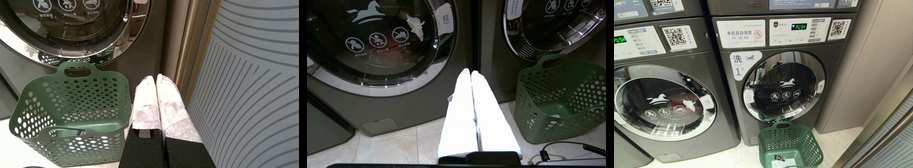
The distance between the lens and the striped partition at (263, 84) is 24.6 cm.
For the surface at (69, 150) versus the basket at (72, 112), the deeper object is the basket at (72, 112).
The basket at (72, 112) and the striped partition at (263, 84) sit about 77.1 cm from each other.
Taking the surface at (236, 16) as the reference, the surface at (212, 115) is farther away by 11.2 cm.
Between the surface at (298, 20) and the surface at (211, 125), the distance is 25.3 cm.
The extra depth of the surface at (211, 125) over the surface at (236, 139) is 7.4 cm.
